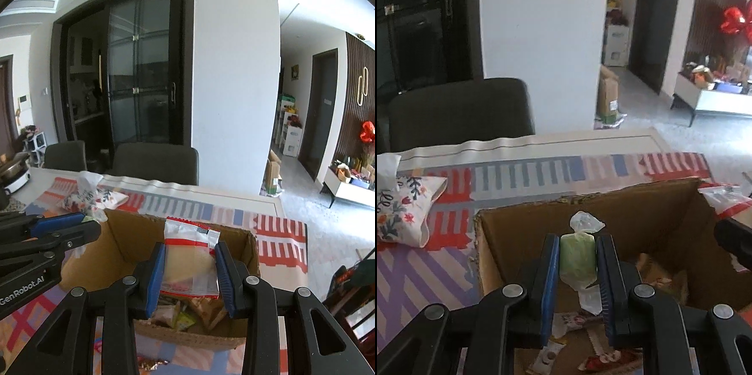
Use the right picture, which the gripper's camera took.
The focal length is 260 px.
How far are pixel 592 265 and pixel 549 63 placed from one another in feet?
4.102

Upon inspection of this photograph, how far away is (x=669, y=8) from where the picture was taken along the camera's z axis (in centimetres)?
209.2

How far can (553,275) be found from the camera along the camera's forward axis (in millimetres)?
92

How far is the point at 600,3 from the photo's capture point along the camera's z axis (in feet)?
3.301

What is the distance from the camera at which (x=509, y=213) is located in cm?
21.4

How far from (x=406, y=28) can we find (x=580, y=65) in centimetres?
95.9

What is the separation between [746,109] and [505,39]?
2376 mm

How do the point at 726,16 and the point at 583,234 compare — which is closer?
the point at 583,234

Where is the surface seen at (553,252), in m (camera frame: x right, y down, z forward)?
(-0.005, 0.027, 0.105)

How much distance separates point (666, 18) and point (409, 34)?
2.491 m

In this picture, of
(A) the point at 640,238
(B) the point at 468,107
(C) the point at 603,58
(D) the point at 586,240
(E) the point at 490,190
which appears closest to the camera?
(D) the point at 586,240

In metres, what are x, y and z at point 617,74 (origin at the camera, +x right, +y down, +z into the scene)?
(0.676, -1.449, 3.045)

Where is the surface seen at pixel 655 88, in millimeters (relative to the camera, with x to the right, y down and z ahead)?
(1038, -1128, 2691)

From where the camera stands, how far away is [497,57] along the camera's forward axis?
1.103 m

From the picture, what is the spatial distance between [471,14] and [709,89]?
1875mm

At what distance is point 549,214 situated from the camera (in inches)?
8.94

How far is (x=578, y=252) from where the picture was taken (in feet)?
0.390

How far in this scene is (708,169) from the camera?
50.6 cm

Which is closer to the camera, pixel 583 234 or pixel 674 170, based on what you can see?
pixel 583 234

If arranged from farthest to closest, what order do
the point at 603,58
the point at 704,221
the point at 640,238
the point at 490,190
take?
the point at 603,58, the point at 490,190, the point at 640,238, the point at 704,221

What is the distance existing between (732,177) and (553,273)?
200.3 cm

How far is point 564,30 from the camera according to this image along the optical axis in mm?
1075

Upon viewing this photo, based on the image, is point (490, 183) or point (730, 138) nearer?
point (490, 183)
